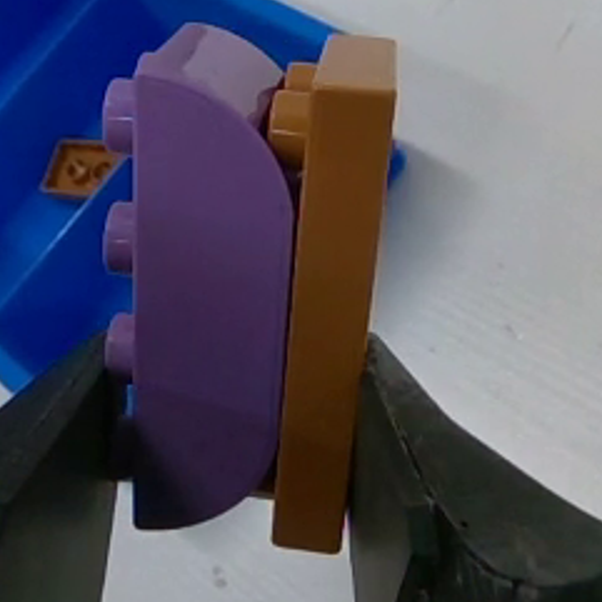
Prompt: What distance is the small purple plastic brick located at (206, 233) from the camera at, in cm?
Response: Approx. 11.8 cm.

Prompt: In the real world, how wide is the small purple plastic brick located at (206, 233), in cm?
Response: Approx. 1.9 cm.

